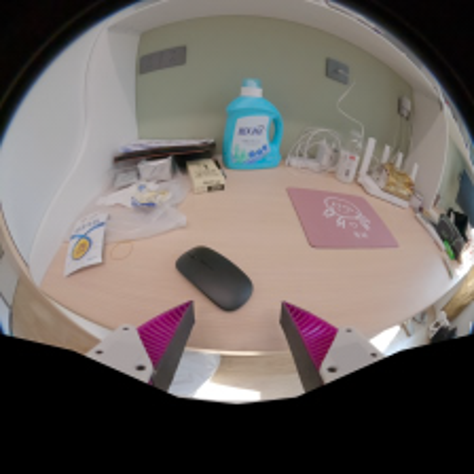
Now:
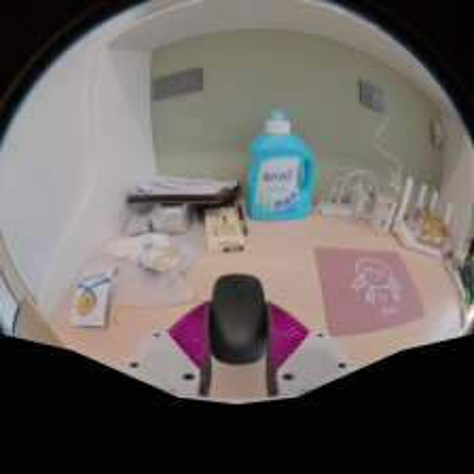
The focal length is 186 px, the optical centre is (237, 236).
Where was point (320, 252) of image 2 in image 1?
[291, 191]
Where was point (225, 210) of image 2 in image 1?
[205, 160]
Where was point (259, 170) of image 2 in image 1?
[234, 126]
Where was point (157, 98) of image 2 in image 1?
[142, 72]
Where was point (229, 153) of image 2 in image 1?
[206, 116]
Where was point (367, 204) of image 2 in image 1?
[331, 158]
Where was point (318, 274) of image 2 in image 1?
[291, 204]
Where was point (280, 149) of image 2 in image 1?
[253, 108]
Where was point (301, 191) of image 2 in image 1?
[271, 145]
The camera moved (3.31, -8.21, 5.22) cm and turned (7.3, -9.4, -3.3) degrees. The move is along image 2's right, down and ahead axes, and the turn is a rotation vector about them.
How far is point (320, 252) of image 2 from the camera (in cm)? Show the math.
Same point in image 1: (291, 191)
Lens distortion: too large to triangulate
Estimated depth ≈ 36.6 cm
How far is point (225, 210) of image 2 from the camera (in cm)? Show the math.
Same point in image 1: (205, 160)
Lens distortion: too large to triangulate
Estimated depth ≈ 45.8 cm
